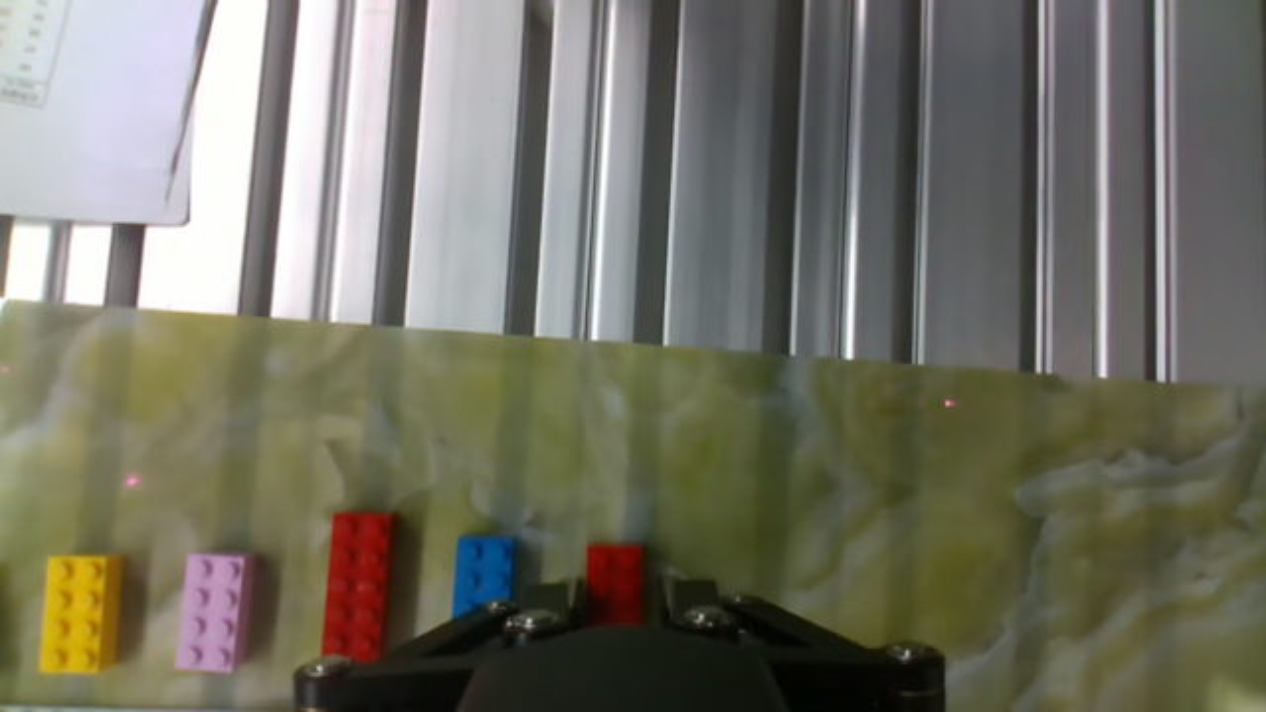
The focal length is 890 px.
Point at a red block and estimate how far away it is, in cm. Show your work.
Position in the image: (362, 531)
Edges: (327, 584), (386, 589)
Size in pixels = √((386 - 327)² + (589 - 584)²) = 59 px
True size ≈ 1.6 cm
Depth = focal length · true size / size in pixels = 890 · 1.6 / 59 = 24.1 cm
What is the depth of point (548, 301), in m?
0.270
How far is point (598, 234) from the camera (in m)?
0.273
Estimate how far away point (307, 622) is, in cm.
25.7
